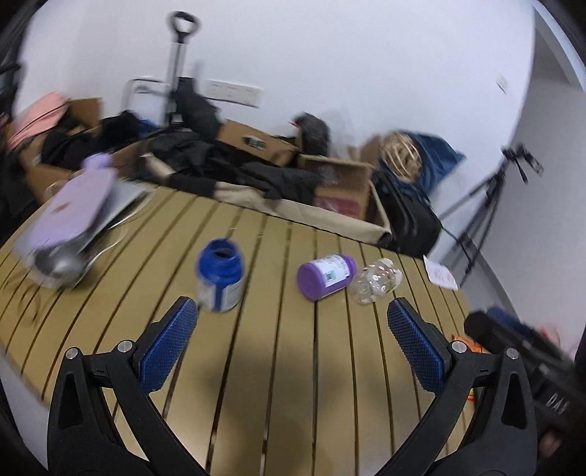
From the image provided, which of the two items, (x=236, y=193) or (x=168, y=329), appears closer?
(x=168, y=329)

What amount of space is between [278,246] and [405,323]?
36.3cm

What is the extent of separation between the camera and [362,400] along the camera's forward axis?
0.234 metres

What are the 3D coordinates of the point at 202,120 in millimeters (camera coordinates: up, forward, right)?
(393, 669, -307)

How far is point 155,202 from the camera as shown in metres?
0.430

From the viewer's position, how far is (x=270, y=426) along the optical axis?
0.187 meters

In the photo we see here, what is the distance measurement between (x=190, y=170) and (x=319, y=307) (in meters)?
0.483

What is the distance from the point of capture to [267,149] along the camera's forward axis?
58.1 centimetres

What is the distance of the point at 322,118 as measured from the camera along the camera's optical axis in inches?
30.69

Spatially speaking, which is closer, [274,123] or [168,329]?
[168,329]

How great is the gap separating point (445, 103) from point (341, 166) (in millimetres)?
715

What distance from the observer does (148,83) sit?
28.77 inches

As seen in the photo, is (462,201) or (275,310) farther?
(462,201)

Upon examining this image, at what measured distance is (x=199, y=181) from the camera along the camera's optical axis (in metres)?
0.530

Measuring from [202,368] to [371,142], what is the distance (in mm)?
776

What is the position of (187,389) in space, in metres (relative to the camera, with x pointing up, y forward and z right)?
(-0.179, 0.194, -0.119)

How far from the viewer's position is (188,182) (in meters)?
0.532

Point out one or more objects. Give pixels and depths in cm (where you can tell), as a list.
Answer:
- blue cup (221, 280): 25.1 cm
- purple cup (325, 273): 32.9 cm
- clear cup (374, 281)
- slatted wooden table (278, 385): 23.4 cm
